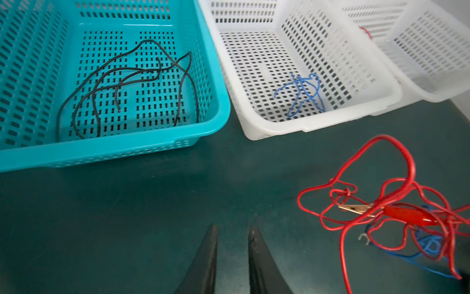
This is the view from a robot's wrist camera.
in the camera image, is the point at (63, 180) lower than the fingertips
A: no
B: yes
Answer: A
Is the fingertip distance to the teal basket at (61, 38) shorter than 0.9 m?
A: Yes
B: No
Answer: A
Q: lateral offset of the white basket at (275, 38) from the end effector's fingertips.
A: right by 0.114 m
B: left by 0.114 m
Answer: A
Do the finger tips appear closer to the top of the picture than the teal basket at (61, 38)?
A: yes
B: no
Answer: B
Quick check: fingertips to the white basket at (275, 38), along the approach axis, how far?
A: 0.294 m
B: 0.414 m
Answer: B
